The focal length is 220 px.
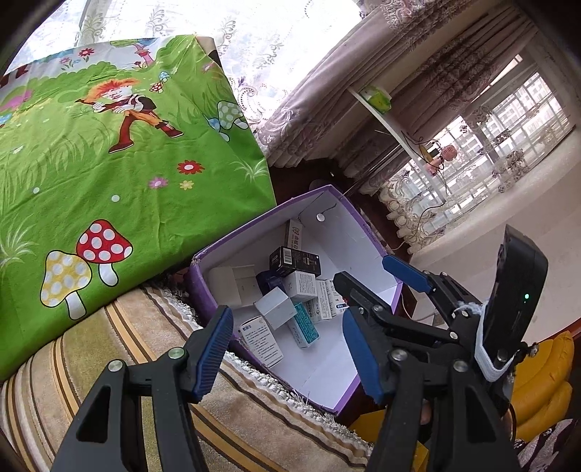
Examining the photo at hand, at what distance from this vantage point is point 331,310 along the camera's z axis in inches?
14.83

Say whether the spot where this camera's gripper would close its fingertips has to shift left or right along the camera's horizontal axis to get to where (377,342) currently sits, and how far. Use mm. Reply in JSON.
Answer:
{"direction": "right", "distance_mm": 38}

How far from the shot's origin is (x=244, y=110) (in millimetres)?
864

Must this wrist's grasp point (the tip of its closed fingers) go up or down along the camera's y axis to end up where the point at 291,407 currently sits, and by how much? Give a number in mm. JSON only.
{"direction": "down", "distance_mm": 76}

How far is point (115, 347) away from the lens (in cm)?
10.7

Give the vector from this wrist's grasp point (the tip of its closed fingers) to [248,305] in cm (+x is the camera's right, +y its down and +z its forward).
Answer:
(-5.5, 4.6, 19.2)

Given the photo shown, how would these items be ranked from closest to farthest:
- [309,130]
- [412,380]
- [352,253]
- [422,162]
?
[412,380]
[352,253]
[422,162]
[309,130]

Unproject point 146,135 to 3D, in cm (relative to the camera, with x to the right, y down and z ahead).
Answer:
(-19.9, -16.5, 24.1)

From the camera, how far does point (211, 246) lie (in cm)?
21.9

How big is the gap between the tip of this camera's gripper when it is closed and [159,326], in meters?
0.10

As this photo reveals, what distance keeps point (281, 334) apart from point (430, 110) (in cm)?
158.5

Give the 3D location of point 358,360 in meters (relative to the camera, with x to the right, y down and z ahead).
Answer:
(0.032, 0.048, 0.086)

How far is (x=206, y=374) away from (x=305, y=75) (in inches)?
43.63

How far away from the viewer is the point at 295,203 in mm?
340

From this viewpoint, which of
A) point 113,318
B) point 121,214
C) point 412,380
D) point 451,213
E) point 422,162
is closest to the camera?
point 412,380

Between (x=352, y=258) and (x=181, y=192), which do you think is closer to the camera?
(x=181, y=192)

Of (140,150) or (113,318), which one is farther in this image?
(140,150)

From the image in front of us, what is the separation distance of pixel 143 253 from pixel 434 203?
174.2cm

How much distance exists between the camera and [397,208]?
5.290 feet

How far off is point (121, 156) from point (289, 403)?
1.052 ft

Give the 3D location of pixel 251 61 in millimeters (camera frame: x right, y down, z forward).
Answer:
(-133, -735, 626)

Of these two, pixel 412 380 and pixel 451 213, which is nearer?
pixel 412 380

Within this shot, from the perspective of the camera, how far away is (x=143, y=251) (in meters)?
0.18

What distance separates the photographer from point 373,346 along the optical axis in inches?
3.12

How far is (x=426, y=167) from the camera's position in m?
0.82

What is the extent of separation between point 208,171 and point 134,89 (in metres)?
0.28

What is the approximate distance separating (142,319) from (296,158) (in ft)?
4.01
